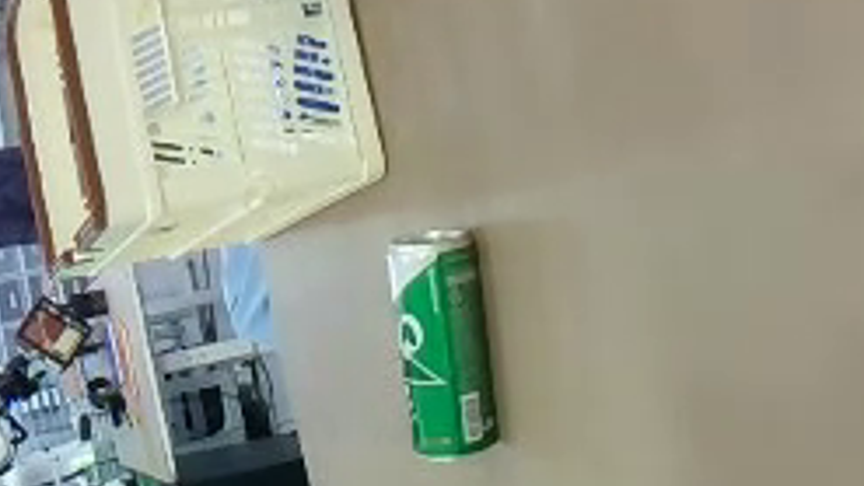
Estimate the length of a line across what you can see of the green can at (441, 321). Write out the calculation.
Real size ≈ 13.3 cm
Endpoints: (429, 231), (459, 457)
Apparent size = √((459 - 429)² + (457 - 231)²) = 228 px
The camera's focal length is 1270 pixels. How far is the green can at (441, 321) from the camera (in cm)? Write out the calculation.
Distance = focal length · real size / apparent size = 1270 · 13.3 / 228 = 74.1 cm
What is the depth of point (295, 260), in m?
1.11
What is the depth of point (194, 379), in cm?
381.8
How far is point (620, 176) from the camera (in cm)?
55.6
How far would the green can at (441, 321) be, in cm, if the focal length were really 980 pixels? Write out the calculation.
Distance = focal length · real size / apparent size = 980 · 13.3 / 228 = 57.2 cm
